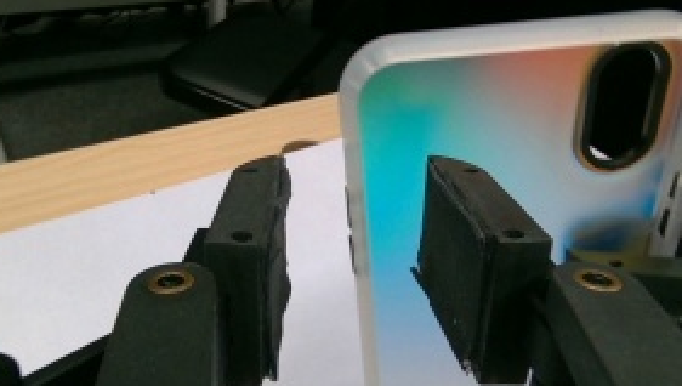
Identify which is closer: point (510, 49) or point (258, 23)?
point (510, 49)

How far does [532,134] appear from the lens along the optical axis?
121mm

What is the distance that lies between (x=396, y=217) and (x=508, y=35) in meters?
0.05

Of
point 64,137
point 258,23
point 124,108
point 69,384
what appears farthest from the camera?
point 124,108

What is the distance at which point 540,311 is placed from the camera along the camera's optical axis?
0.249ft

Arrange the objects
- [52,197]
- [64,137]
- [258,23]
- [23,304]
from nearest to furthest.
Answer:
[23,304], [52,197], [258,23], [64,137]

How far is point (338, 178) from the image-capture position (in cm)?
40.8

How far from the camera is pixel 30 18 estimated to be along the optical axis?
1753 mm

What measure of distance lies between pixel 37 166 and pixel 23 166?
10 millimetres

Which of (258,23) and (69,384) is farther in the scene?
(258,23)

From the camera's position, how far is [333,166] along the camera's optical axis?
418 mm

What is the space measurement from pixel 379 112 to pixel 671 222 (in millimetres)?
72

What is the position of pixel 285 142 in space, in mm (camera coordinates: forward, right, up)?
(467, -50, 45)

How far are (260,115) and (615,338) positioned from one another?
17.89 inches

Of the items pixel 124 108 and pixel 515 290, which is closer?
pixel 515 290

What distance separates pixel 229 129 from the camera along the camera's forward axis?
467mm

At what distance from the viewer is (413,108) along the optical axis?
11.5 centimetres

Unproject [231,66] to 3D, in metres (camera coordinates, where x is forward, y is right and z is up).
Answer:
(0.955, -0.199, 0.230)

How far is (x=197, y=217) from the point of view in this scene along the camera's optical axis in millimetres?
349

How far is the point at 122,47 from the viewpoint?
179.1cm

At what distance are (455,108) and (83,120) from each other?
5.040 feet

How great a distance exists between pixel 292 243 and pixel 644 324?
0.946ft

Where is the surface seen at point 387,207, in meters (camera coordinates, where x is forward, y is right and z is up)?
(0.125, 0.011, -0.003)
